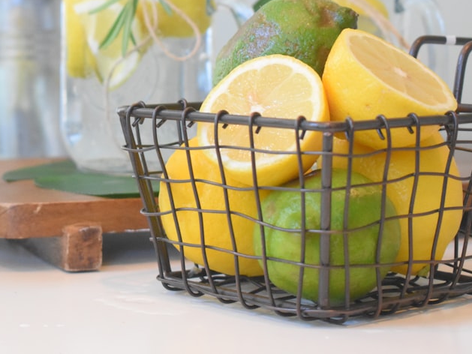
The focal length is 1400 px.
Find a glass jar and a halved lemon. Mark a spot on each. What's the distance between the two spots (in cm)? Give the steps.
Glass jar: pixel (136, 51), depth ≈ 73.8 cm
Halved lemon: pixel (269, 101), depth ≈ 56.0 cm
Difference in the image plane ≈ 6.0 cm
Depth difference = 73.8 - 56.0 = 17.8 cm
Distance = sqrt(difference in the image plane^2 + depth difference^2) = sqrt(6.0^2 + 17.8^2) = 18.8 cm
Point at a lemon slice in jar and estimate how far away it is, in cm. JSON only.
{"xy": [112, 51], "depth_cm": 74.8}
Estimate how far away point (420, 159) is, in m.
0.565
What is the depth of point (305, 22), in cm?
58.1
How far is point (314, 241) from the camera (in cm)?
54.3
